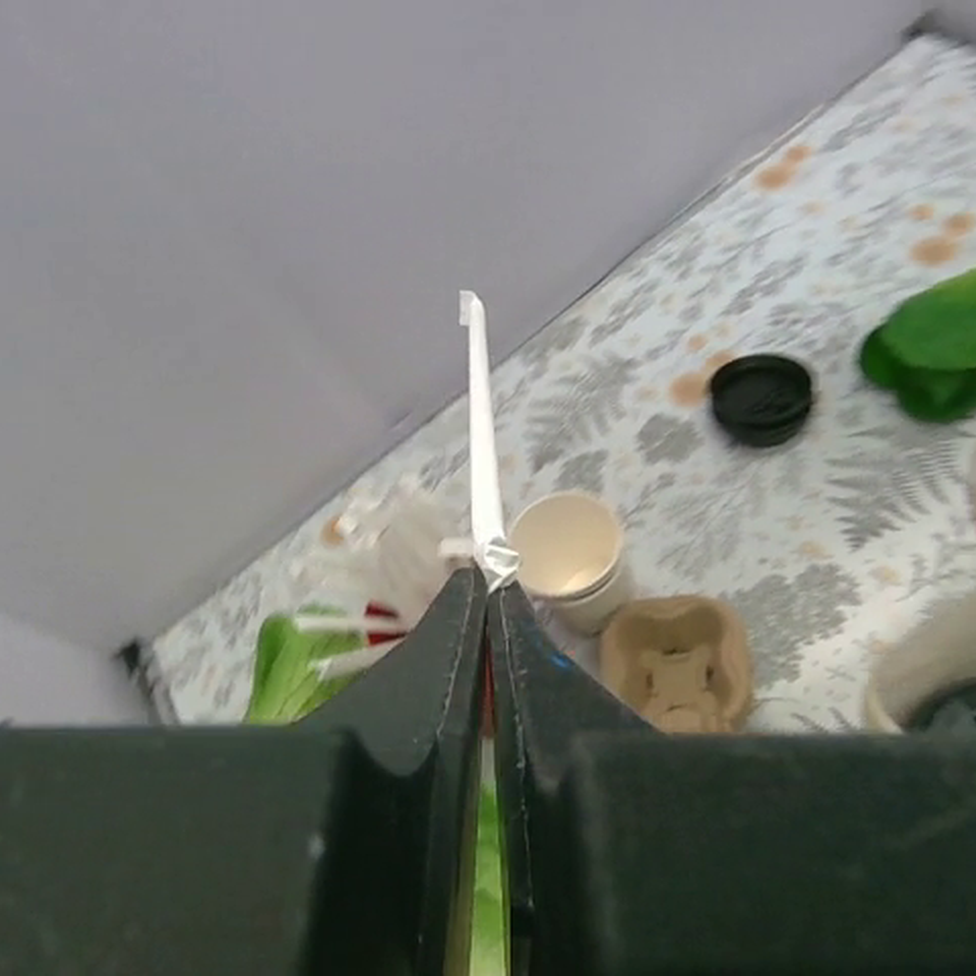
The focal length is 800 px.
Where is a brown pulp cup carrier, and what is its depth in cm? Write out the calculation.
Pixel: (676, 651)
Edge pixels: (600, 664), (749, 664)
Span in the image = 749 - 600 = 149 px
True span ~ 10.7 cm
Depth = focal length * true span / span in the image = 800 * 10.7 / 149 = 57.4 cm
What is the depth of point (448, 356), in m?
0.867
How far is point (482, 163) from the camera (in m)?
0.749
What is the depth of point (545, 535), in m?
0.616
